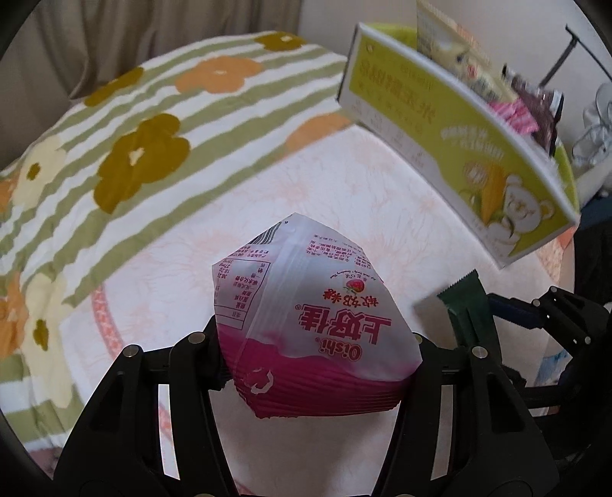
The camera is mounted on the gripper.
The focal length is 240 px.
From the camera, how far is the surface at [310, 130]? (Unit: mm) No need to be exact. Digits only.

510

depth of the bed at [382, 179]
(Unit: mm) No need to be exact. Digits only.

240

Ranking the surface at [432, 284] and the surface at [333, 286] by distance from the camera, which comes out farther?

surface at [432, 284]

Say the depth of the surface at [130, 270]. (Unit: mm) No need to be exact. Digits only.

160

Length of the straight line joining the surface at [291, 109] and the surface at [432, 284]? (Unit: mm) No need to be exact. Digits only.

556

Which is the closer of the two, the surface at [386, 385] or the surface at [291, 109]?

surface at [386, 385]

